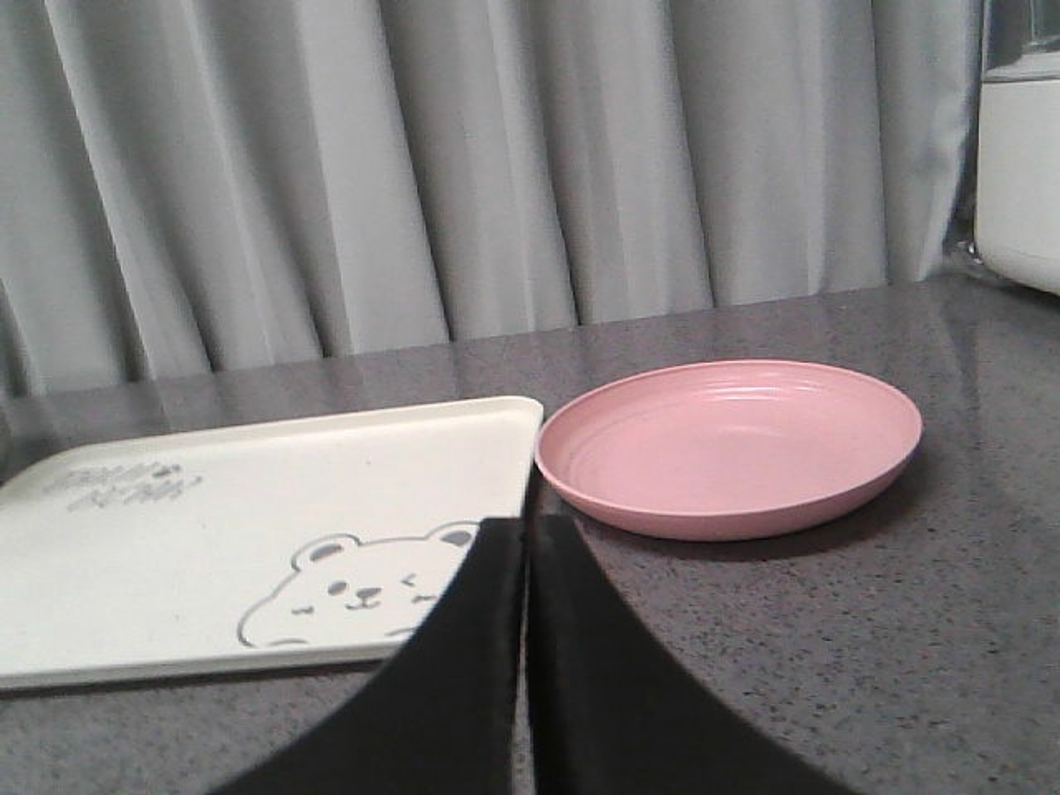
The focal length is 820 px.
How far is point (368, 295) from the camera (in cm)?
80.1
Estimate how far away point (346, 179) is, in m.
0.76
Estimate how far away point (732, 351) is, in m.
0.65
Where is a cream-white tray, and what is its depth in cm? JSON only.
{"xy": [300, 542], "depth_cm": 44.2}
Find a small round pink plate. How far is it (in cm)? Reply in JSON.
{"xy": [746, 448], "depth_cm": 45.8}
